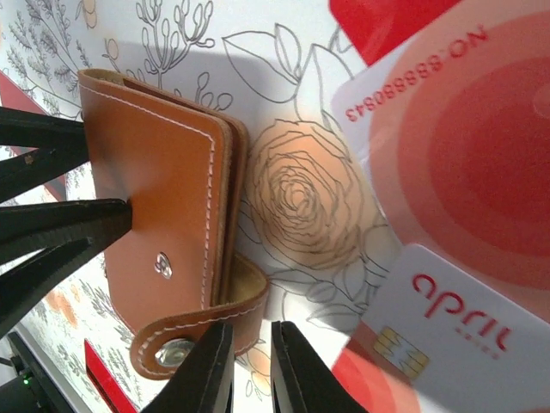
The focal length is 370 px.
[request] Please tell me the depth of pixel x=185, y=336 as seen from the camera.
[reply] about 9.3 centimetres
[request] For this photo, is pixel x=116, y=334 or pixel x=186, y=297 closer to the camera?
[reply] pixel x=186, y=297
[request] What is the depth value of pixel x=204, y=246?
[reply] about 9.6 centimetres
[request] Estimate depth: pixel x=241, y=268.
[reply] about 11.1 centimetres
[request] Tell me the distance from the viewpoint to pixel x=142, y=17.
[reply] about 11.1 centimetres
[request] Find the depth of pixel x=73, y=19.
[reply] about 13.7 centimetres
